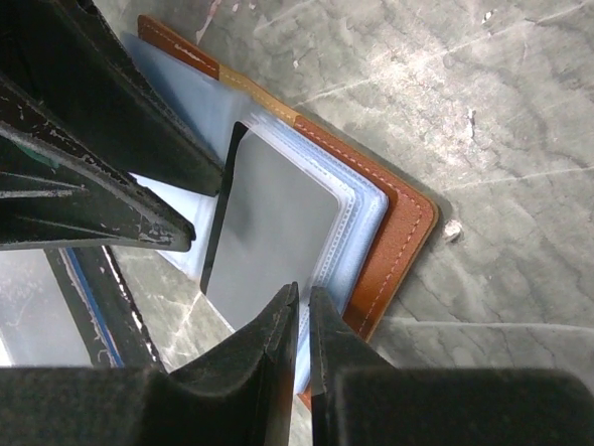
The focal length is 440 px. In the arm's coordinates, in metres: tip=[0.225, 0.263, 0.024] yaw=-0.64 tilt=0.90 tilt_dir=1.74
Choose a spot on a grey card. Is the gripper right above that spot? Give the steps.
Grey card: pixel (281, 205)
Where the gripper would land: (331, 282)
Gap right in the image ≈ -0.012 m
Gap up in the image ≈ 0.028 m
Image right, in the arm's axes = (cos(yaw), sin(yaw)) = (cos(-0.64), sin(-0.64)) = (0.802, -0.597)
Image up, in the arm's axes = (-sin(yaw), cos(yaw)) = (0.597, 0.802)
Move = gap right · image right + gap up · image up = -0.012 · (0.802, -0.597) + 0.028 · (0.597, 0.802) = (0.007, 0.030) m
Goal = tip + move = (0.225, 0.263) + (0.007, 0.030) = (0.232, 0.293) m
Length of the move = √(0.007² + 0.030²) = 0.031 m
Lined up (within 0.02 m)? 0.031 ≥ 0.02, so no
